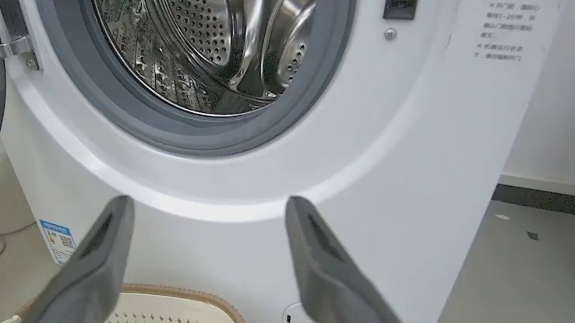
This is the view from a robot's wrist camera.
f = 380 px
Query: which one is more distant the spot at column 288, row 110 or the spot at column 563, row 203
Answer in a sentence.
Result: Between the spot at column 288, row 110 and the spot at column 563, row 203, the more distant from the lens is the spot at column 563, row 203.
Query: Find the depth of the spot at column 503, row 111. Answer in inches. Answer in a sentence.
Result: The depth of the spot at column 503, row 111 is 12.6 in.
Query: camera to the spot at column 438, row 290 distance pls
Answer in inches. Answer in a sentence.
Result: The spot at column 438, row 290 is at a depth of 16.8 in.
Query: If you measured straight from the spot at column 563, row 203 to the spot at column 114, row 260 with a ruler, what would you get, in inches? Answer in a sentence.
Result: The estimated distance from the spot at column 114, row 260 to the spot at column 563, row 203 is 39.2 in.
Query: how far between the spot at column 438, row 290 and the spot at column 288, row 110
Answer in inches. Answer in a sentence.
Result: From the spot at column 438, row 290 to the spot at column 288, row 110 it is 9.6 in.
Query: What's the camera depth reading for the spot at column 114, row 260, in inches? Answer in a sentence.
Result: From where the picture was taken, the spot at column 114, row 260 is about 3.2 in away.
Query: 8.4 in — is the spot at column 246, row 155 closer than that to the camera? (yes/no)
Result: No.
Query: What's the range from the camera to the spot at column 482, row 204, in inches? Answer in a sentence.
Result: From where the picture was taken, the spot at column 482, row 204 is about 14.3 in away.
